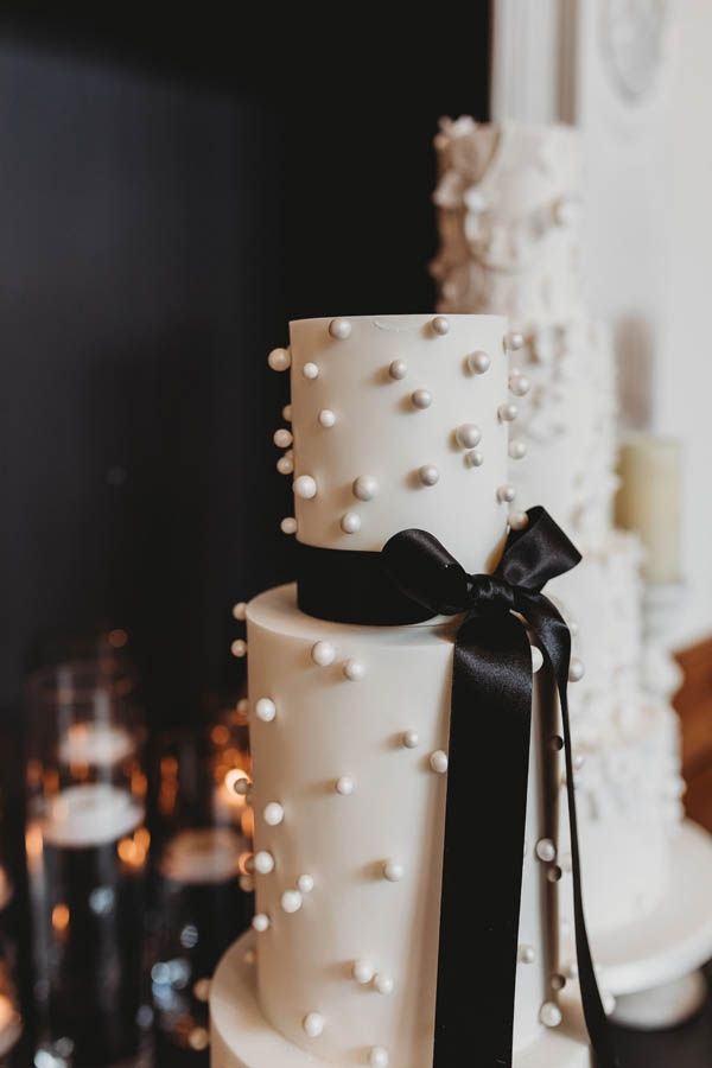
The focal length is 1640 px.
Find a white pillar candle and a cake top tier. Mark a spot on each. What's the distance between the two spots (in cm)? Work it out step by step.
White pillar candle: pixel (652, 502), depth ≈ 129.0 cm
Cake top tier: pixel (398, 431), depth ≈ 83.8 cm
Difference in the image plane ≈ 21.3 cm
Depth difference = 129.0 − 83.8 = 45.2 cm
Distance = √(difference in the image plane² + depth difference²) = √(21.3² + 45.2²) = 50.0 cm
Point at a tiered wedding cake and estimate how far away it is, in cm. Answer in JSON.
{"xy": [570, 481], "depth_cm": 107.9}
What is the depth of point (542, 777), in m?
0.869
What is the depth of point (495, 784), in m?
0.826
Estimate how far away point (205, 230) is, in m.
1.470
